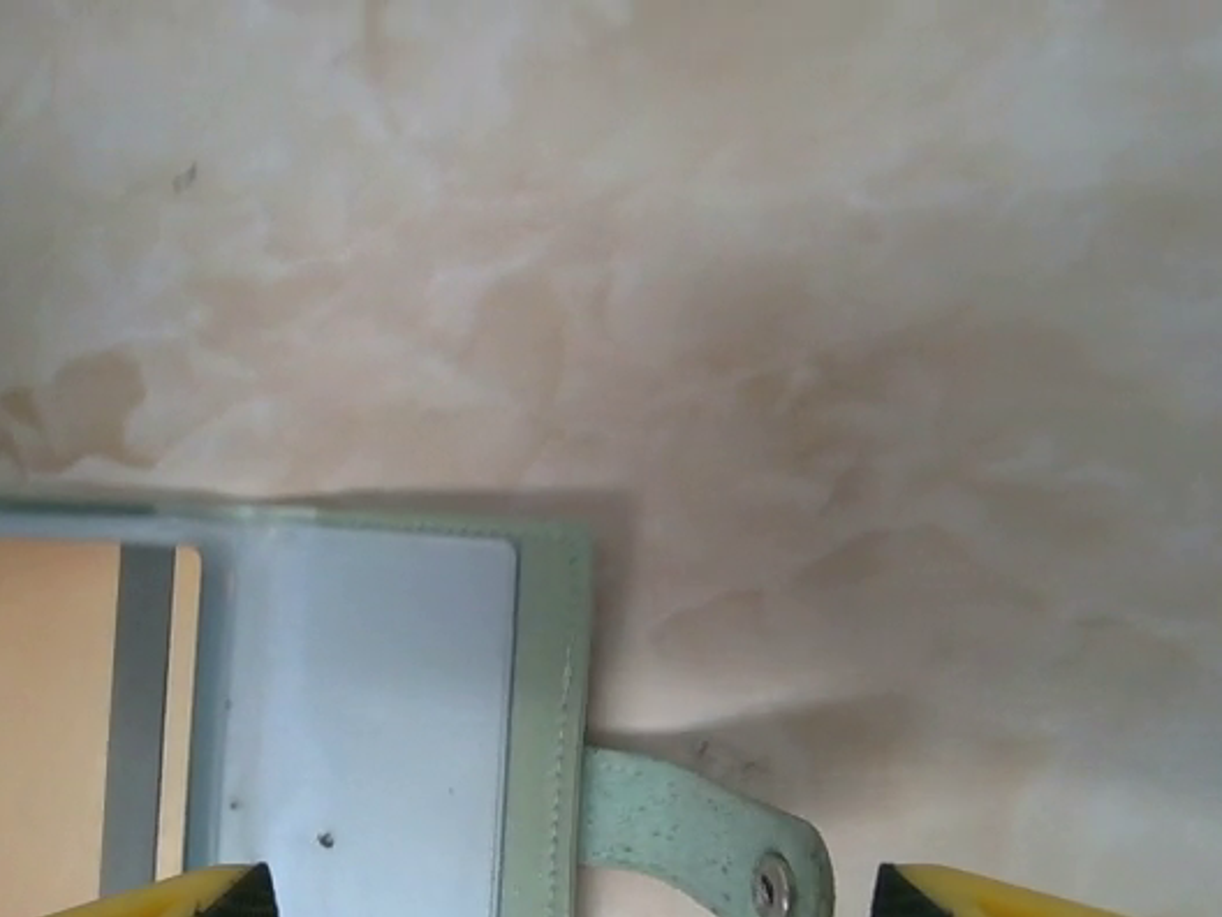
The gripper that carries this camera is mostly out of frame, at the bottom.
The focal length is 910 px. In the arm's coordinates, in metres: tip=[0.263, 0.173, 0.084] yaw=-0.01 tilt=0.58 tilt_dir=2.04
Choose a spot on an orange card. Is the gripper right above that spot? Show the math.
Orange card: pixel (40, 698)
Where the gripper would land: (687, 785)
Gap right in the picture ≈ -0.138 m
Gap up in the picture ≈ 0.013 m
Picture right, in the arm's axes = (cos(yaw), sin(yaw)) = (cos(-0.01), sin(-0.01)) = (1.000, -0.010)
Picture up, in the arm's axes = (-sin(yaw), cos(yaw)) = (0.010, 1.000)
Move = gap right × picture right + gap up × picture up = -0.138 × (1.000, -0.010) + 0.013 × (0.010, 1.000) = (-0.138, 0.014) m
Target = tip + move = (0.263, 0.173) + (-0.138, 0.014) = (0.125, 0.187) m
Distance to move = √((-0.138)² + 0.014²) = 0.139 m
Lined up (within 0.02 m)? 0.139 ≥ 0.02, so no
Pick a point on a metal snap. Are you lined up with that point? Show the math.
Metal snap: pixel (776, 881)
Where the gripper would land: (687, 785)
Gap right in the picture ≈ 0.016 m
Gap up in the picture ≈ -0.013 m
Picture right, in the arm's axes = (cos(yaw), sin(yaw)) = (cos(-0.01), sin(-0.01)) = (1.000, -0.010)
Picture up, in the arm's axes = (-sin(yaw), cos(yaw)) = (0.010, 1.000)
Move = gap right × picture right + gap up × picture up = 0.016 × (1.000, -0.010) + (-0.013) × (0.010, 1.000) = (0.016, -0.013) m
Target = tip + move = (0.263, 0.173) + (0.016, -0.013) = (0.279, 0.160) m
Distance to move = √(0.016² + (-0.013)²) = 0.021 m
Lined up (within 0.02 m)? 0.021 ≥ 0.02, so no
